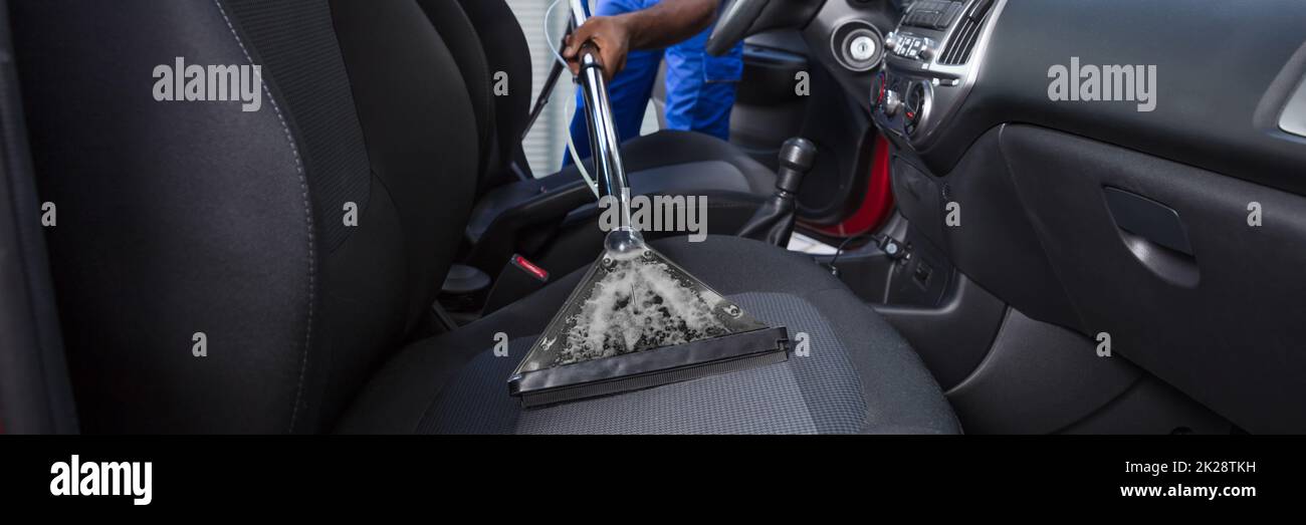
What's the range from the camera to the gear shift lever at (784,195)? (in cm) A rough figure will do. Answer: 153
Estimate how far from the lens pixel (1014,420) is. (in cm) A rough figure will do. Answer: 120
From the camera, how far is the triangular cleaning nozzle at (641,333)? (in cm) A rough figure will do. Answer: 92
